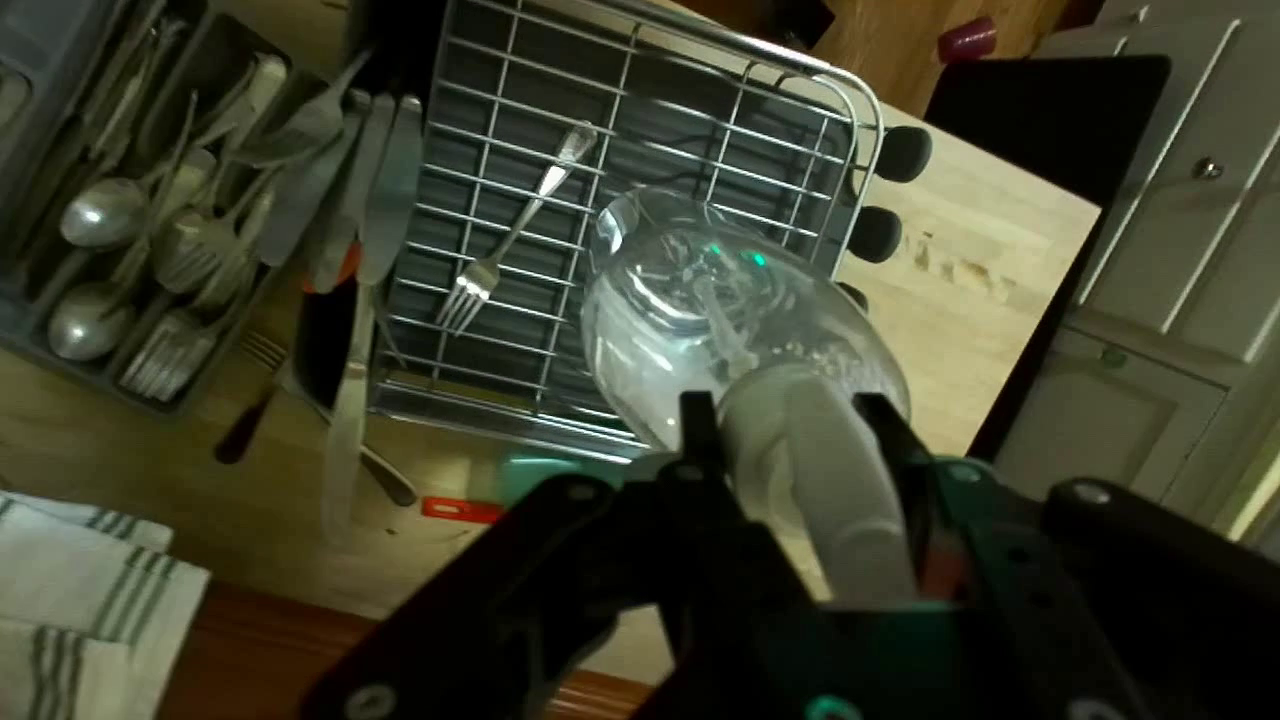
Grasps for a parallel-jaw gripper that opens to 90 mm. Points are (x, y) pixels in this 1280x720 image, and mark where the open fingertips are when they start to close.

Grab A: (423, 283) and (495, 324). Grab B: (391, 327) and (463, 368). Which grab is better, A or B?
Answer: A

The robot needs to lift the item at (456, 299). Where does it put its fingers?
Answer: [[442, 272], [494, 304]]

